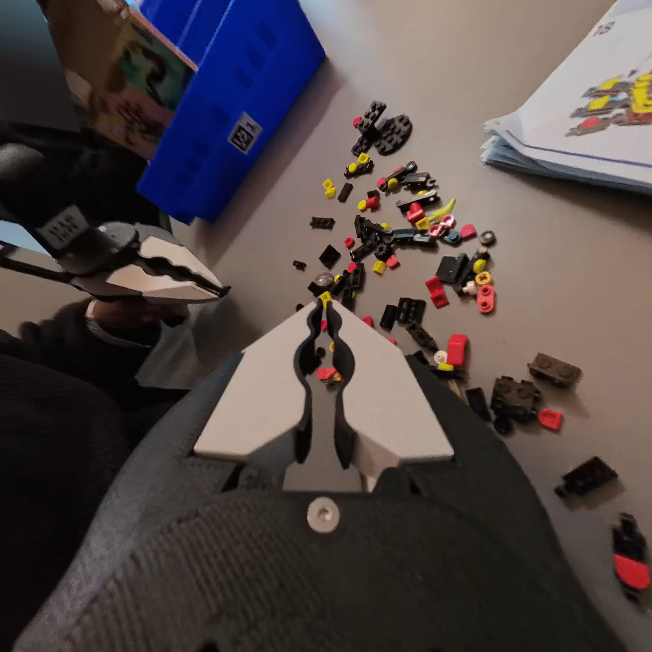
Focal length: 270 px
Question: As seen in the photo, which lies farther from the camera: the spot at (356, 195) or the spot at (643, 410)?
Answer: The spot at (356, 195)

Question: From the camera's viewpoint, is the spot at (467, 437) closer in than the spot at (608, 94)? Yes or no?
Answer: Yes

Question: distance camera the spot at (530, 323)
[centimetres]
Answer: 13.8 centimetres

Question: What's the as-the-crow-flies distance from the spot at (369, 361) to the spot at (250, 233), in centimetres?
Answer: 30.4 centimetres

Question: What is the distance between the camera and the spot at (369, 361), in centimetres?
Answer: 9.2 centimetres

